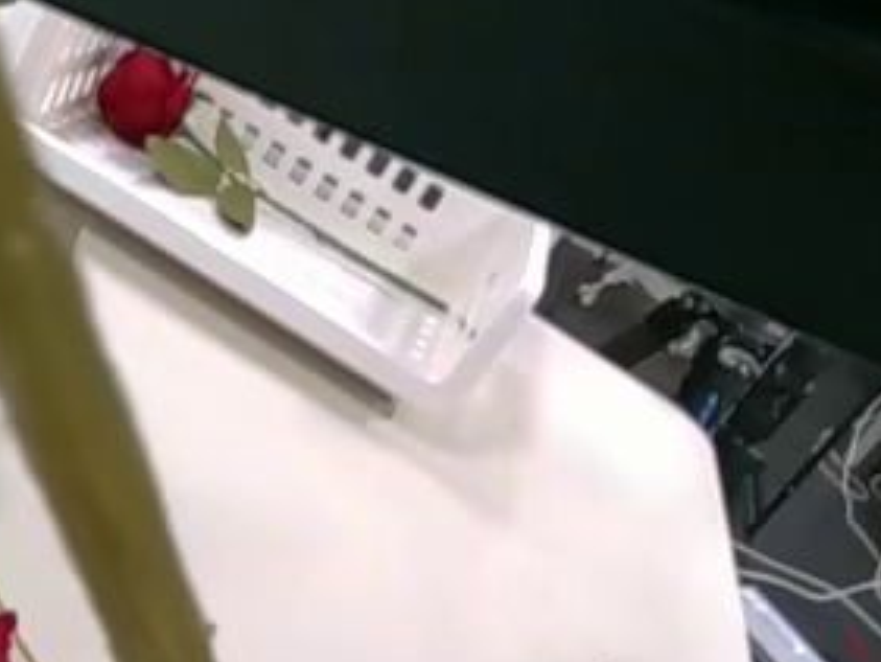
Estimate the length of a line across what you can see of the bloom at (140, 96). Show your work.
Actual span: about 5.9 cm
Opposite edges: (105, 79), (181, 117)
Span in the image = sqrt((181 - 105)^2 + (117 - 79)^2) = 85 px
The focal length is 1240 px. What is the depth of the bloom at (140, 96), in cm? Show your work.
Distance = focal length * actual span / span in the image = 1240 * 5.9 / 85 = 86.1 cm
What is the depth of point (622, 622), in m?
0.72
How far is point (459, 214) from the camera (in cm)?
97.3
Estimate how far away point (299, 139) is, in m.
0.98
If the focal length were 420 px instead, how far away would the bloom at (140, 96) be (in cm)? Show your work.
Distance = focal length * actual span / span in the image = 420 * 5.9 / 85 = 29.2 cm
